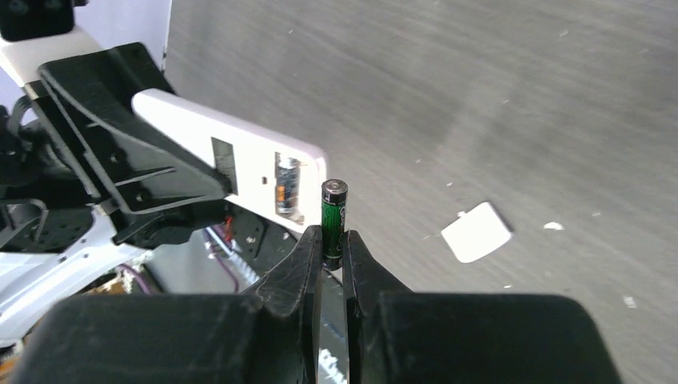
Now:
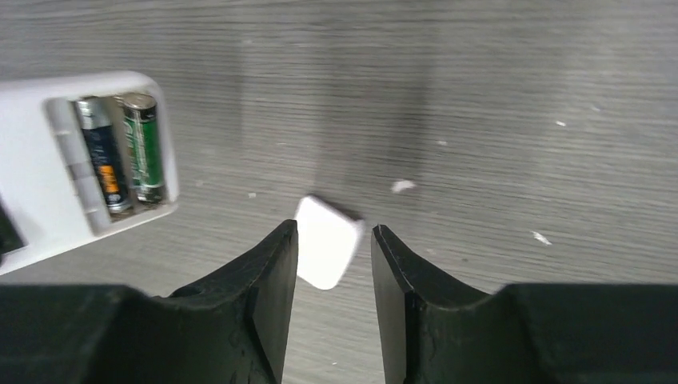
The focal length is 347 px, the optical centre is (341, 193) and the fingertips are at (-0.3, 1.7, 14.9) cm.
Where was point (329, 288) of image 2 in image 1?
[468, 262]
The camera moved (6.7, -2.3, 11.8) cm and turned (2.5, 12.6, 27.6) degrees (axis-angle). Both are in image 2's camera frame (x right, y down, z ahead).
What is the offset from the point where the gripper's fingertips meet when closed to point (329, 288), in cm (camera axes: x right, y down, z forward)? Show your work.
Match in image 1: (468, 262)
Lens distortion: small
Corrected for the turn = (468, 262) rotated by (-2.5, -12.6, -27.6) degrees = (409, 227)
Shift in x = 409 - 329 = 80 px
Pixels from centre = 409 - 341 = 68 px
Depth = (focal length * move right - pixels from centre * move ahead) / shift = (347 * 6.7 - 68 * 11.8) / 80 = (2324.9 - 802.4) / 80 = 1522.5 / 80 = 19.0 cm
Right of the camera = (x - centre x) * depth / focal length = (329 - 341) * 19.0 / 347 = -0.7 cm
Down from the camera = (y - centre y) * depth / focal length = (288 - 193) * 19.0 / 347 = 5.2 cm
From the fingertips = (right, down, depth) - fingertips = (-0.7, 5.2, 19.0) - (-0.3, 1.7, 14.9) = (-0.4, 3.5, 4.1) cm
Would the fingertips close on that exact spot? no
